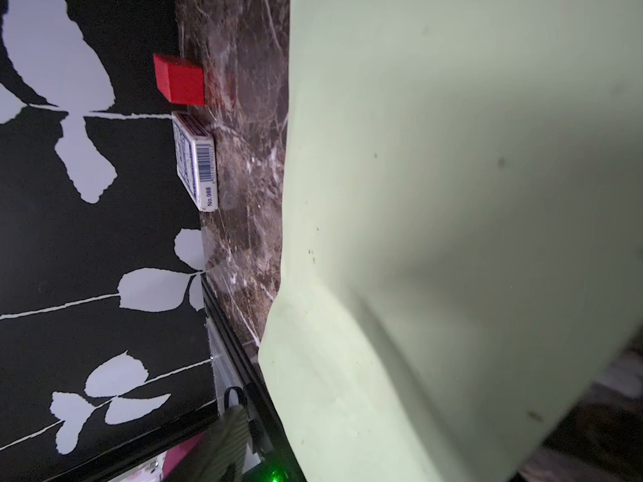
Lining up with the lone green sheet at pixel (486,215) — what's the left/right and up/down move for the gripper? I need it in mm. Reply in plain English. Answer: 37mm to the right and 64mm up to line up with the lone green sheet at pixel (486,215).
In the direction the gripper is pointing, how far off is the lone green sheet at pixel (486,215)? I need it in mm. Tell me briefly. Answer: Around 6mm to go.
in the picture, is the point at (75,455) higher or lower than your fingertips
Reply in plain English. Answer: In the picture, the point at (75,455) appears lower than the fingertips.
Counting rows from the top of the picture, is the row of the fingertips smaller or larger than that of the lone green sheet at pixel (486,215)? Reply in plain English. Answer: The row number is larger for the fingertips.
